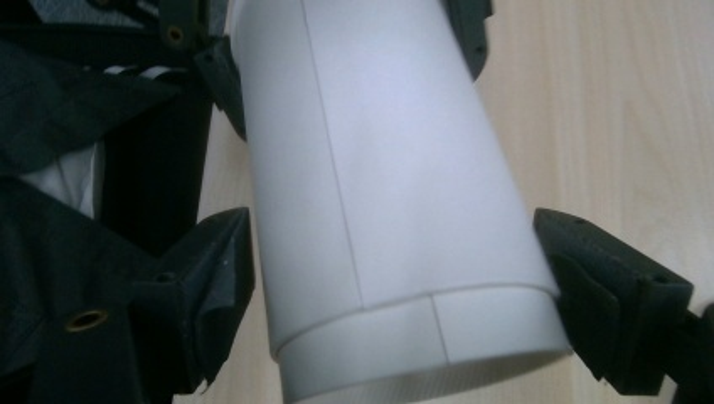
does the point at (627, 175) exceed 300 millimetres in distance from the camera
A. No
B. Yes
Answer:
A
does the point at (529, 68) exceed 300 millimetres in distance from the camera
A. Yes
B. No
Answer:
B
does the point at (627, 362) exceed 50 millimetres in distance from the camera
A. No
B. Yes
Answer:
B
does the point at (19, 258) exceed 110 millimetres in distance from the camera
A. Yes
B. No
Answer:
A
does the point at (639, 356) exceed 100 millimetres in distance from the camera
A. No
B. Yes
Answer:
A
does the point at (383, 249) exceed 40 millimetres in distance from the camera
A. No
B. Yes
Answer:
B
